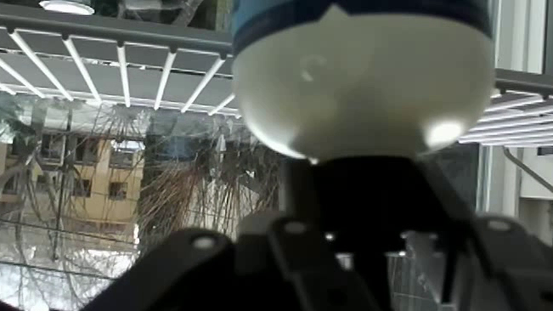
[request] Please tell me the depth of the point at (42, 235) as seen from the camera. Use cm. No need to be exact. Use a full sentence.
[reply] Along the camera's viewing axis, the point at (42, 235) is 61 centimeters out.
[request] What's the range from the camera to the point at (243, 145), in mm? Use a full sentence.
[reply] Along the camera's viewing axis, the point at (243, 145) is 651 millimeters out.
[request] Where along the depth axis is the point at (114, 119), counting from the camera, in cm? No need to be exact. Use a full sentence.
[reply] The point at (114, 119) appears at a camera distance of 62 centimeters.
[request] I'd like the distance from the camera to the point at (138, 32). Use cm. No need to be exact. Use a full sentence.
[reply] The depth of the point at (138, 32) is 30 centimeters.
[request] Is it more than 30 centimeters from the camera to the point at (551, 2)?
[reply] yes
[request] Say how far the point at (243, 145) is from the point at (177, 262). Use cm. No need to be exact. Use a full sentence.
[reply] Measured point to point, the point at (243, 145) and the point at (177, 262) are 54 centimeters apart.
